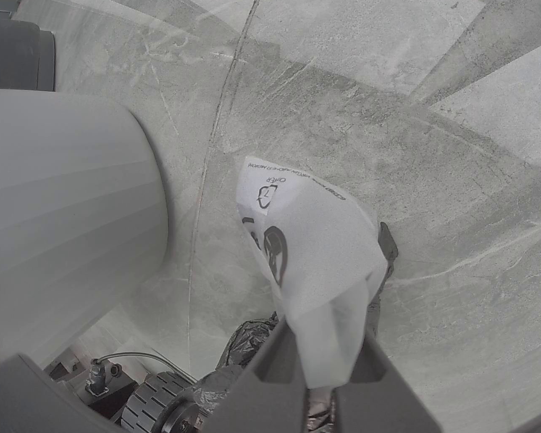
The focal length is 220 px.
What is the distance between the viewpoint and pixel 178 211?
184mm

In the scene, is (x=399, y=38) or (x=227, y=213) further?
(x=227, y=213)

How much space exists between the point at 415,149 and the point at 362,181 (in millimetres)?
35

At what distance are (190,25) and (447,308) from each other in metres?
0.28

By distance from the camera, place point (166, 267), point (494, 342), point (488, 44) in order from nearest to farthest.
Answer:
point (488, 44), point (494, 342), point (166, 267)

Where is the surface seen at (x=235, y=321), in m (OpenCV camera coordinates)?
(-0.035, 0.100, 0.204)

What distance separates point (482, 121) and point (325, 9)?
0.11m

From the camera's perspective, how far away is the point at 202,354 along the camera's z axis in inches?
10.43

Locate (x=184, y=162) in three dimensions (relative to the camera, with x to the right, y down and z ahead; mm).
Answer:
(-67, -40, 164)

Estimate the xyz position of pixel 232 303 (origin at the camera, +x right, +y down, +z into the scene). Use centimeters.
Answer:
(-3.5, 7.7, 19.5)

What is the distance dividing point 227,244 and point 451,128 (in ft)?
0.55

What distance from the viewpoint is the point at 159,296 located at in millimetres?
257

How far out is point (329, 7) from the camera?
0.09m

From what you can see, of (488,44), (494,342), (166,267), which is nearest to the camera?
(488,44)

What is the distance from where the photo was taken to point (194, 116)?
0.481 feet

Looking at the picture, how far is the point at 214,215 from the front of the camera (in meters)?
0.17

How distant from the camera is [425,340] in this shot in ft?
0.44

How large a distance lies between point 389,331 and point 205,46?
0.24 m

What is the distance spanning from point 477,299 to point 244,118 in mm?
200

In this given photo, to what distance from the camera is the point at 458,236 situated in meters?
0.10

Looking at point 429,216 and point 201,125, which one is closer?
point 429,216

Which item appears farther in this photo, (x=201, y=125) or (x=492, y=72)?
(x=201, y=125)

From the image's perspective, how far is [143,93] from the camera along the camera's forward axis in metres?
0.16
